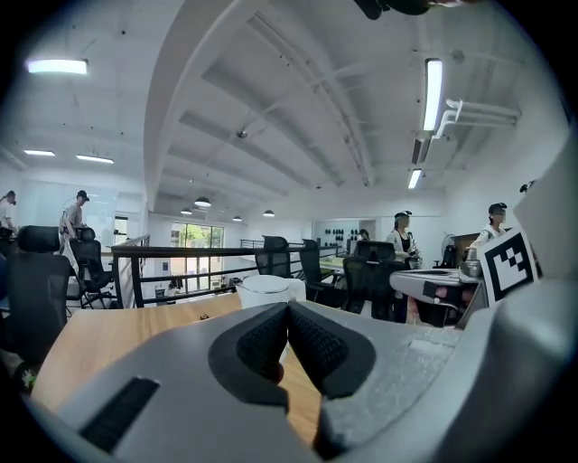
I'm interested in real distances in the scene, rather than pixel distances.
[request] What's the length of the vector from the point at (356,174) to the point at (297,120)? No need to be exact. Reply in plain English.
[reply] That's roughly 309 centimeters.
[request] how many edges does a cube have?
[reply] twelve edges
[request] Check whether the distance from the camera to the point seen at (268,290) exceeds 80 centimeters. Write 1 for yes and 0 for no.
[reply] 0
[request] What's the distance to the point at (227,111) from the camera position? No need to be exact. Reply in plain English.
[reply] I'd estimate 215 centimeters.
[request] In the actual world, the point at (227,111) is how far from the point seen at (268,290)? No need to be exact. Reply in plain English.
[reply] Looks like 343 centimeters.
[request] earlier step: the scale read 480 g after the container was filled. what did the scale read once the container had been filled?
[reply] it read 480 g.
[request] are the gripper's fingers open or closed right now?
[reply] they look closed, or very nearly so, with the tips together.
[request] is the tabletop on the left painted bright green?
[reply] no, it's a light wood colour.
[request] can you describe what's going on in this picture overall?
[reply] it's a wide fisheye view of a bright indoor workspace with a white ceiling, long lights and several black office chairs. a dark gripper is in front over a wooden table, with a white round container just beyond it. a few people wearing caps or headgear are standing around in the background.
